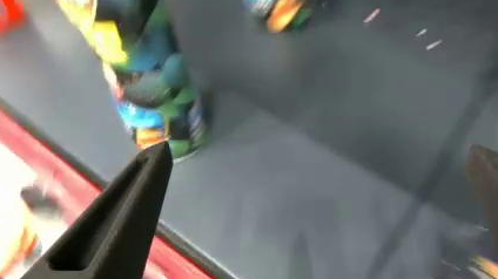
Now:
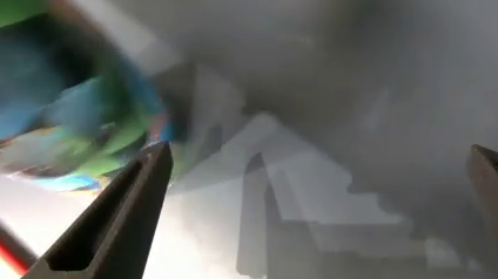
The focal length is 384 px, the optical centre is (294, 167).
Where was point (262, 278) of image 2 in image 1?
[254, 197]
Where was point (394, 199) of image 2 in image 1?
[337, 154]
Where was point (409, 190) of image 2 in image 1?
[347, 149]
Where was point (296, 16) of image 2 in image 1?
[275, 57]
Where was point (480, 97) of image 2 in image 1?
[392, 99]
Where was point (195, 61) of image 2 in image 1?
[213, 82]
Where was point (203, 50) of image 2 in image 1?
[218, 76]
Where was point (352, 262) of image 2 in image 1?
[312, 188]
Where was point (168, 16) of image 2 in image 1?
[196, 59]
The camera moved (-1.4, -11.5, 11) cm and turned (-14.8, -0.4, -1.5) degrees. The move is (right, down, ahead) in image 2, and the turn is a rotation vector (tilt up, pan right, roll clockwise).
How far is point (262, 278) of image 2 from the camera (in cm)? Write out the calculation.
In image 1: (254, 197)
Lens distortion: small
Without the rotation = (254, 197) rotated by (14.8, 0.4, 1.5) degrees = (257, 96)
Disparity in y = 96 − 278 = -182 px
Pixels from centre = 96 − 167 = -71 px
Depth = (focal length × move down − pixels from centre × move ahead) ÷ disparity = (384 × (-11.5) − (-71) × 11) ÷ (-182) = (-4416 − (-781)) ÷ (-182) = -3635 ÷ (-182) = 20.0 cm
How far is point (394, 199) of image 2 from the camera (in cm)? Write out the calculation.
In image 1: (337, 154)
Lens distortion: small
Without the rotation = (337, 154) rotated by (14.8, 0.4, 1.5) degrees = (343, 53)
Disparity in y = 53 − 199 = -146 px
Pixels from centre = 53 − 167 = -114 px
Depth = (focal length × move down − pixels from centre × move ahead) ÷ disparity = (384 × (-11.5) − (-114) × 11) ÷ (-146) = (-4416 − (-1254)) ÷ (-146) = -3162 ÷ (-146) = 21.7 cm
